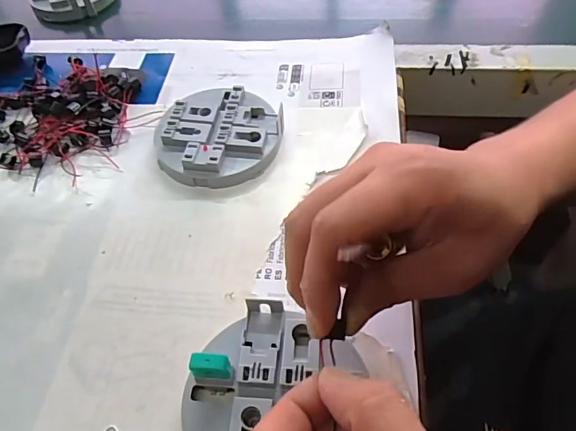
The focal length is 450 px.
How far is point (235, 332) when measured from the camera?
10.65 inches

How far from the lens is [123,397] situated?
0.873 ft

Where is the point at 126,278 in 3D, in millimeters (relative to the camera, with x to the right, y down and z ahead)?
(-112, 44, 313)

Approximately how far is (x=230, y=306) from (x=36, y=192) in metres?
0.194

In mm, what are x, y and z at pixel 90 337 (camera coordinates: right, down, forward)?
(-126, 78, 289)

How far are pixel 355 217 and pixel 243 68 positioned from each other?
12.34 inches

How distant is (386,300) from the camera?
0.207m

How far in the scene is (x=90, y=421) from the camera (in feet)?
0.851

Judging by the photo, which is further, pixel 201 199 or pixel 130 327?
pixel 201 199

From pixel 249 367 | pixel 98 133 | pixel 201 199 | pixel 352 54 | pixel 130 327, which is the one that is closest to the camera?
pixel 249 367

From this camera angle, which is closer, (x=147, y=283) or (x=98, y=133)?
(x=147, y=283)

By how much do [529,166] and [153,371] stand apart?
23.9 centimetres

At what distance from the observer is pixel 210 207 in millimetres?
345

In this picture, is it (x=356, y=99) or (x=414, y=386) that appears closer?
(x=414, y=386)

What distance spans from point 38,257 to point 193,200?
0.118 meters

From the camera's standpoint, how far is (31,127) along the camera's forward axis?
0.390 metres

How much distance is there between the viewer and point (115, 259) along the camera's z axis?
32.3 centimetres

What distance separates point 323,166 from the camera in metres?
0.360

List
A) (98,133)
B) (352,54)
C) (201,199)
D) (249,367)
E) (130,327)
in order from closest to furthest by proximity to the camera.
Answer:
(249,367) < (130,327) < (201,199) < (98,133) < (352,54)

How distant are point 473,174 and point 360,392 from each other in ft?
0.329

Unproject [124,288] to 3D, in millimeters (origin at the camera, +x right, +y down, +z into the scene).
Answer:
(-112, 50, 309)

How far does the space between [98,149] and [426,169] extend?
0.990 feet

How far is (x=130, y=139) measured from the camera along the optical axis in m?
0.392
